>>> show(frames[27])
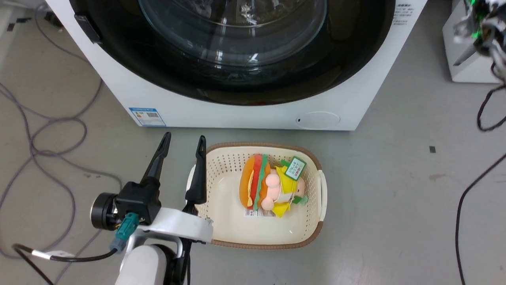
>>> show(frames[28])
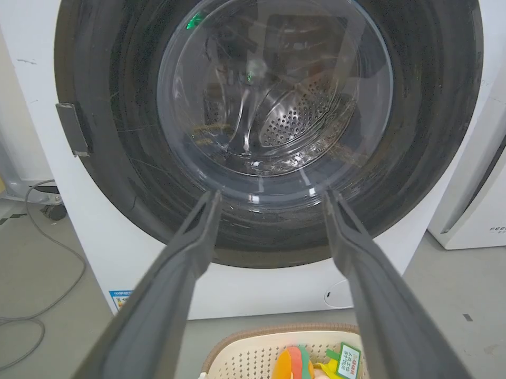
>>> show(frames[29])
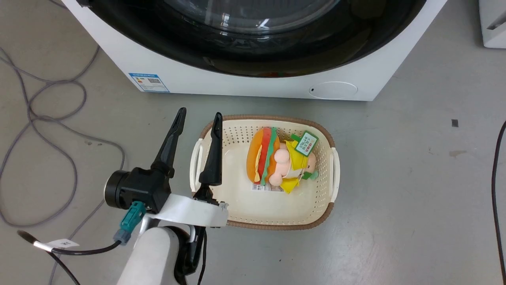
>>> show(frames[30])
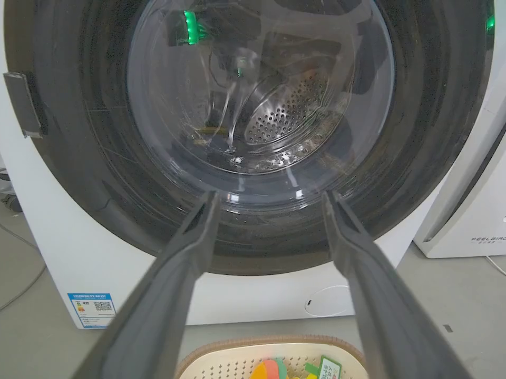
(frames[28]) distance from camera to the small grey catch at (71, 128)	30 cm
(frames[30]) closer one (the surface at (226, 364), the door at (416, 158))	the door at (416, 158)
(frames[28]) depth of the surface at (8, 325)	60 cm
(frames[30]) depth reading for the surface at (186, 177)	37 cm
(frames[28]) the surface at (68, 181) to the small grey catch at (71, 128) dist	11 cm
